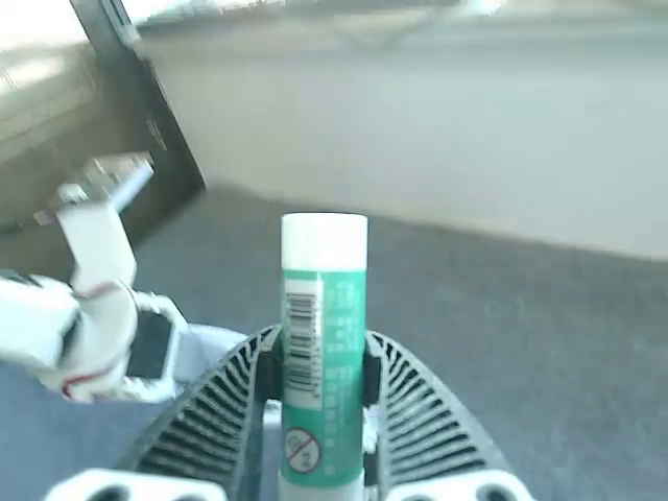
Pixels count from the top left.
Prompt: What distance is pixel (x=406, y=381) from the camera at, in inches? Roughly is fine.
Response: It's 4 in away.

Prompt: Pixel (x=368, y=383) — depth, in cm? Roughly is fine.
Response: I'd estimate 12 cm.

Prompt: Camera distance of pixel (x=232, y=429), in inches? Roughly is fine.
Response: It's roughly 4 in from the lens.

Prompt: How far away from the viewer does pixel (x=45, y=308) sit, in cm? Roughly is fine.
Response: It's about 20 cm away.

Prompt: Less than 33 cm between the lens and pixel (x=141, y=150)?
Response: no

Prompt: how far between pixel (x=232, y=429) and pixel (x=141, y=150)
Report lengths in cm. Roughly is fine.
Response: Estimated: 78 cm.

